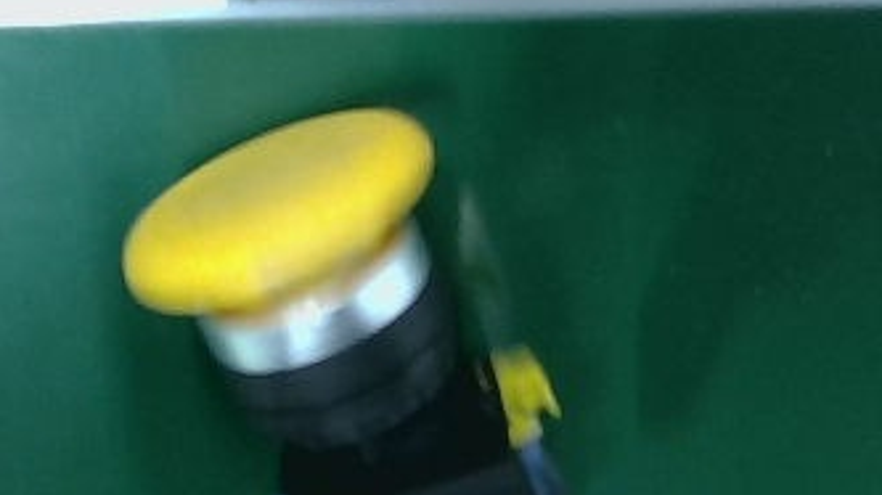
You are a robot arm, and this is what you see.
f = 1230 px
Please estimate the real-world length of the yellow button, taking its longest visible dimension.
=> ~0.044 metres
